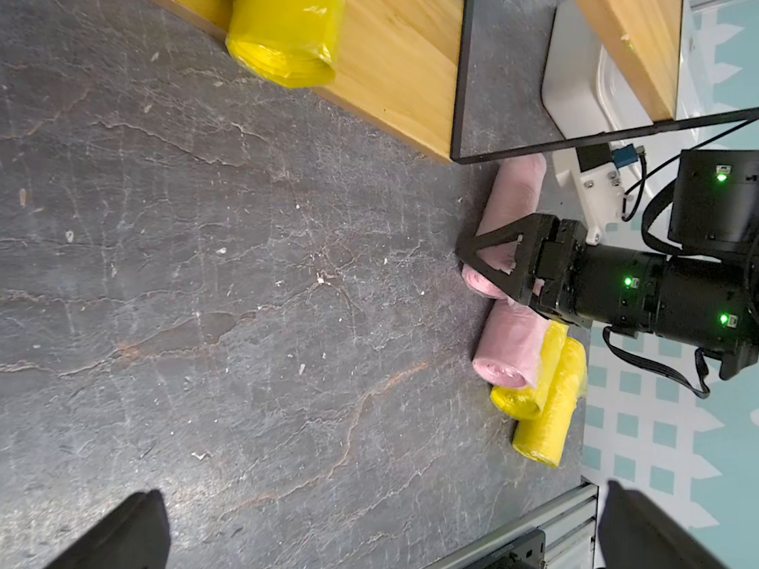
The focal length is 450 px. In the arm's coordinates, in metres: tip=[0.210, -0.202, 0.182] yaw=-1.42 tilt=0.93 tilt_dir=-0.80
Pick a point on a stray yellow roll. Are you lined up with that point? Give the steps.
Stray yellow roll: at (540, 436)
Where the gripper would land if lowered vertically: (111, 387)
Offset right in the picture ≈ 0.385 m
Offset up in the picture ≈ -0.108 m
Picture right, in the arm's axes = (cos(yaw), sin(yaw)) = (cos(-1.42), sin(-1.42)) = (0.150, -0.989)
Picture up, in the arm's axes = (-sin(yaw), cos(yaw)) = (0.989, 0.150)
Move = offset right × picture right + offset up × picture up = 0.385 × (0.150, -0.989) + (-0.108) × (0.989, 0.150) = (-0.049, -0.397) m
Target = tip + move = (0.210, -0.202) + (-0.049, -0.397) = (0.161, -0.599) m
Distance to move = √((-0.049)² + (-0.397)²) = 0.400 m
Lined up (within 0.02 m)? 0.400 ≥ 0.02, so no
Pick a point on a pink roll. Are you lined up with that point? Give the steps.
Pink roll: at (508, 354)
Where the gripper would land if lowered vertically: (111, 387)
Offset right in the picture ≈ 0.307 m
Offset up in the picture ≈ -0.019 m (measured in the arm's xy plane; from this camera angle, the point appears above the landing spot)
Picture right, in the arm's axes = (cos(yaw), sin(yaw)) = (cos(-1.42), sin(-1.42)) = (0.150, -0.989)
Picture up, in the arm's axes = (-sin(yaw), cos(yaw)) = (0.989, 0.150)
Move = offset right × picture right + offset up × picture up = 0.307 × (0.150, -0.989) + (-0.019) × (0.989, 0.150) = (0.027, -0.306) m
Target = tip + move = (0.210, -0.202) + (0.027, -0.306) = (0.237, -0.508) m
Distance to move = √(0.027² + (-0.306)²) = 0.307 m
Lined up (within 0.02 m)? 0.307 ≥ 0.02, so no
